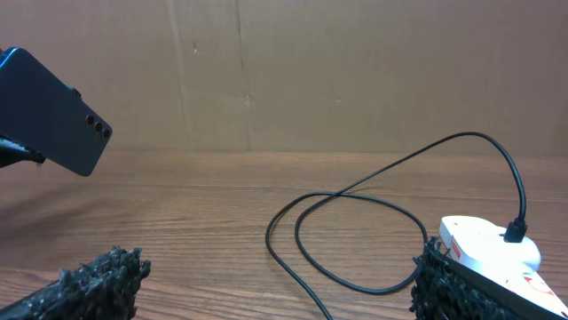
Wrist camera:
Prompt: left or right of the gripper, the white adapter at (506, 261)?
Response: It's right for the white adapter at (506, 261).

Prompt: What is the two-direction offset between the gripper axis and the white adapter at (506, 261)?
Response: It's 204 mm right and 121 mm down in the gripper's frame.

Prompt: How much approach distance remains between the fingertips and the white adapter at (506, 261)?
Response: 127 mm from the fingertips.

